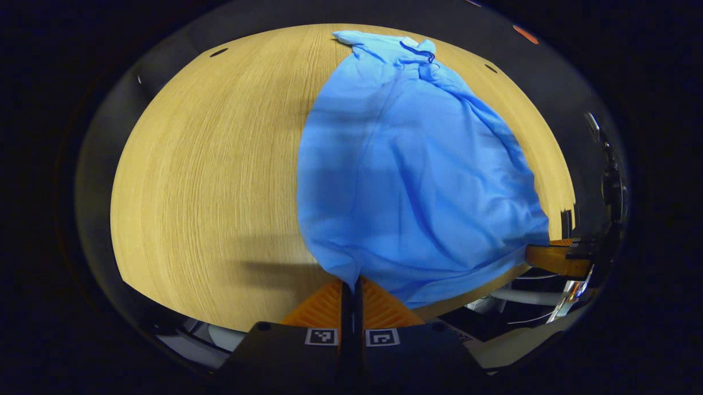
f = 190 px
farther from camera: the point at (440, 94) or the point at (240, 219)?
point at (440, 94)
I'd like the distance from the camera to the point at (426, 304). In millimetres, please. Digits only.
149
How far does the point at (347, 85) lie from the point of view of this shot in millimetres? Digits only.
193
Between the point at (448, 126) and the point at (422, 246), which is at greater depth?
point at (448, 126)
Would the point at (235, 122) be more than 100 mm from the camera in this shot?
Yes.
